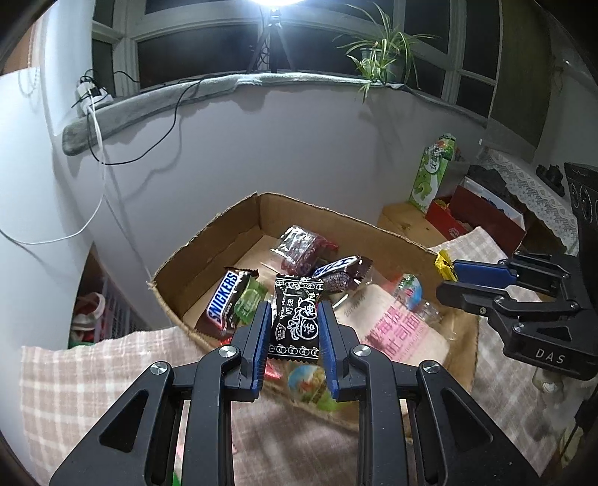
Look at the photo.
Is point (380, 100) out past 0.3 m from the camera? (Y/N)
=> Y
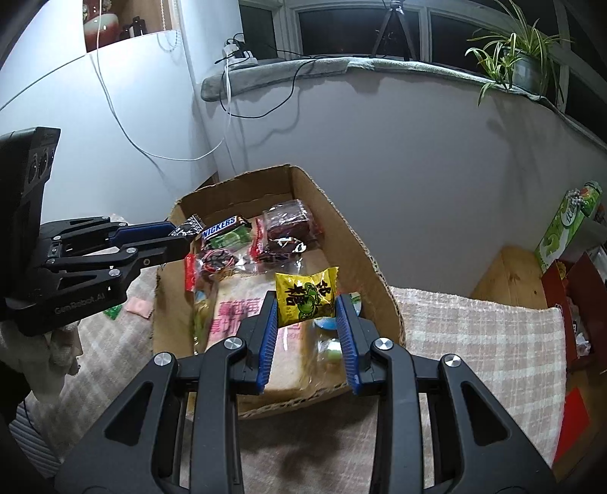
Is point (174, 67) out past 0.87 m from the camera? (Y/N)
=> N
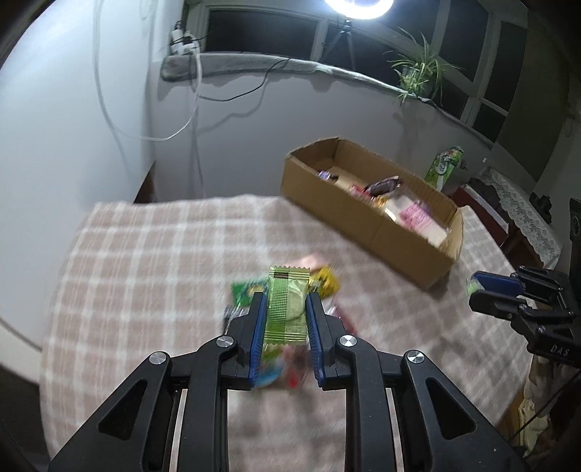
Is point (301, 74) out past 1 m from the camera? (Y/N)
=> N
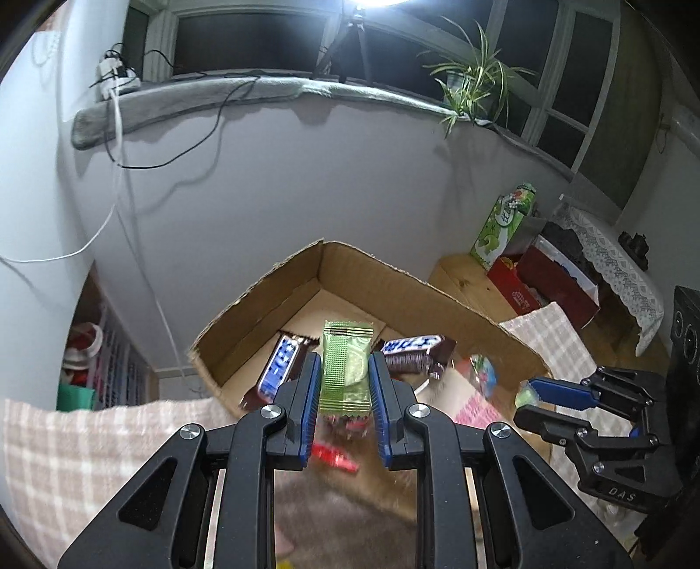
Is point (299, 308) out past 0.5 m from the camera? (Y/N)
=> N
